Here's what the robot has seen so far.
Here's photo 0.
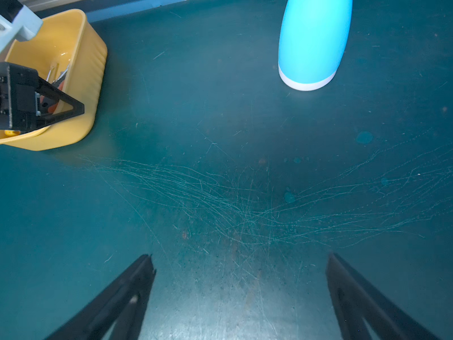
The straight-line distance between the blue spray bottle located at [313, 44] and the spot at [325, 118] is 9 centimeters.
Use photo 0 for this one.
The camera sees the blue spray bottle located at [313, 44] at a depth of 21 centimeters.
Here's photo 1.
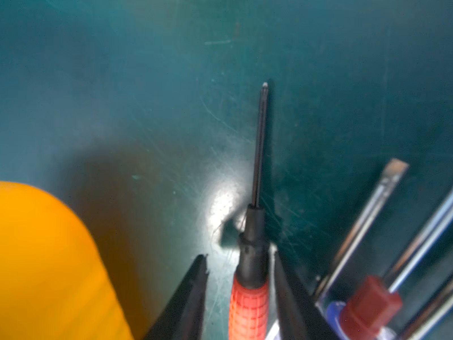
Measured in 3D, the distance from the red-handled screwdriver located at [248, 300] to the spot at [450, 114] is 10 centimeters.
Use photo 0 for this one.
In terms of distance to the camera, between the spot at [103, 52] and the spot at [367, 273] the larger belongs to the spot at [103, 52].
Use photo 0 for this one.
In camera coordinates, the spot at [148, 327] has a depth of 23 centimeters.
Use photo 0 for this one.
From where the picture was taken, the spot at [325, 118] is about 25 centimeters away.
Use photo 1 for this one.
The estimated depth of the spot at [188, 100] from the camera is 9 centimeters.
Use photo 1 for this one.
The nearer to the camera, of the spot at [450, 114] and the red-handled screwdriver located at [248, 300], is the spot at [450, 114].
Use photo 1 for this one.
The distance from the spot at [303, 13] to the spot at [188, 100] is 6 centimeters.
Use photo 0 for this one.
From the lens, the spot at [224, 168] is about 27 centimeters away.
